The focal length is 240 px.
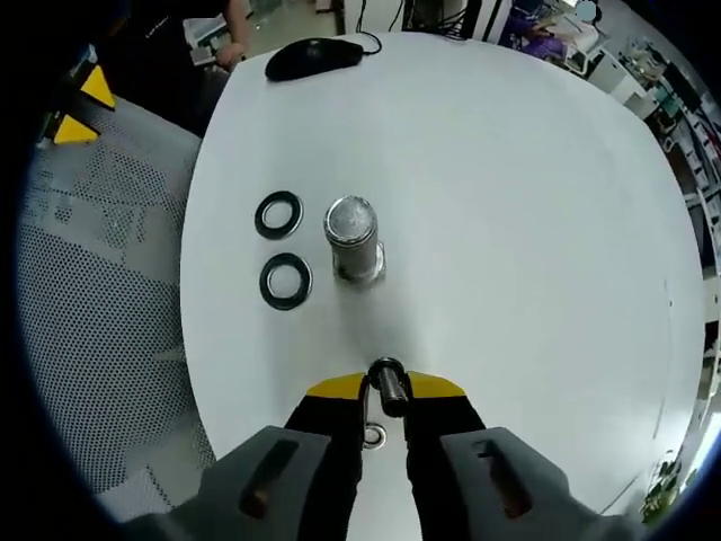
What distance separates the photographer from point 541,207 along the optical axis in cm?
15.5

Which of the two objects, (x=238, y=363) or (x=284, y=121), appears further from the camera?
(x=284, y=121)

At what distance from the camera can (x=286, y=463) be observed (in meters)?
0.042

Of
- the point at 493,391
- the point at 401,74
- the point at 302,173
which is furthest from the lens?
the point at 401,74

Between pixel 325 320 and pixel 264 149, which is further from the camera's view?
pixel 264 149

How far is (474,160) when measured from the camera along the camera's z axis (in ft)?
0.532

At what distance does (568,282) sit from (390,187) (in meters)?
0.158

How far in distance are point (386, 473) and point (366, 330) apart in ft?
0.337

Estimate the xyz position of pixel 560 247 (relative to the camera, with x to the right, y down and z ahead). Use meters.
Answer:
(0.150, -0.019, 0.149)

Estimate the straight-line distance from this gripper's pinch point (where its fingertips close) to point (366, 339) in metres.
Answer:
0.023

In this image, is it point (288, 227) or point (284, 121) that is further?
point (284, 121)

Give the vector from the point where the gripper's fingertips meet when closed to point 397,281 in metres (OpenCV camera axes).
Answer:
(0.002, -0.049, 0.014)

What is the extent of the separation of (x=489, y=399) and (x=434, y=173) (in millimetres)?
162

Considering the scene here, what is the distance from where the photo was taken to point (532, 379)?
128mm

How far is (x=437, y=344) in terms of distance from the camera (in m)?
0.134

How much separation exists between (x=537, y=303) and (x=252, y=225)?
0.209 m

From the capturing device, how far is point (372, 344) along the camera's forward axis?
0.134 meters

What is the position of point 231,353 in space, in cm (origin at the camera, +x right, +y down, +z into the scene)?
(-9.5, 5.5, 13.1)

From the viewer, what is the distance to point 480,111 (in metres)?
0.177

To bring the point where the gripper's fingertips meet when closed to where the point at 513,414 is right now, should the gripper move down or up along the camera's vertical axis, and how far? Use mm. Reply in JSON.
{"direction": "down", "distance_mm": 45}

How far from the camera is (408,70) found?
0.190m

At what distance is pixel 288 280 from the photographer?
141 millimetres

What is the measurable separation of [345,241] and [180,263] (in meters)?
0.160

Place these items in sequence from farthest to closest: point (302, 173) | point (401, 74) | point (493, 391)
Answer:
point (401, 74)
point (302, 173)
point (493, 391)

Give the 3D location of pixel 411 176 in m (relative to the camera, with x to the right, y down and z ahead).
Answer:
(0.026, -0.066, 0.157)

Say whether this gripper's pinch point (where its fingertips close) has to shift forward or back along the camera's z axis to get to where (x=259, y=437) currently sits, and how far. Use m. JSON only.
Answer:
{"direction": "back", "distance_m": 0.078}

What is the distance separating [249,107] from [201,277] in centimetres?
17.9
